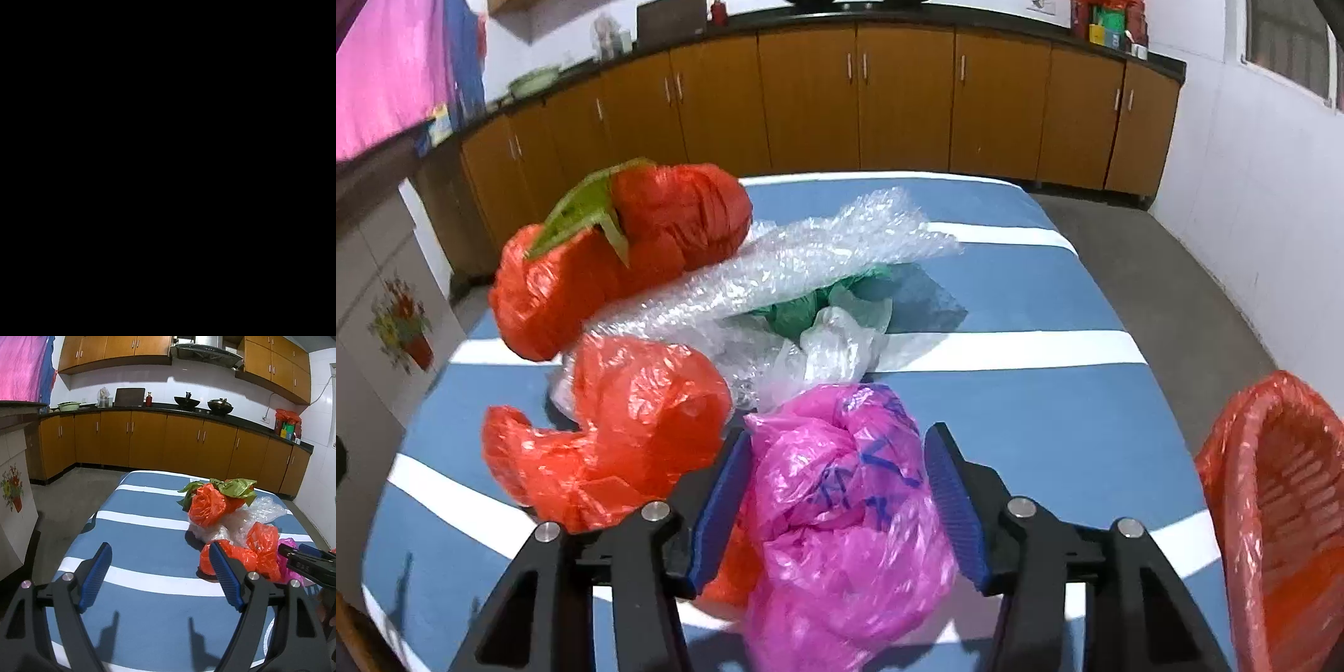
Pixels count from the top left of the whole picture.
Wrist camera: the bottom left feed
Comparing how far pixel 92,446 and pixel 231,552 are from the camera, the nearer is pixel 231,552.
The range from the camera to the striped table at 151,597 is 17 cm.
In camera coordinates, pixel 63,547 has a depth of 77 cm.
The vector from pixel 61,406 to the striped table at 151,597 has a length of 250 cm.
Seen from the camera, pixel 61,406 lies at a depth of 154 cm.
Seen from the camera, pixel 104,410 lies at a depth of 144 cm.
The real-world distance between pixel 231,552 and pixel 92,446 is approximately 191 cm.
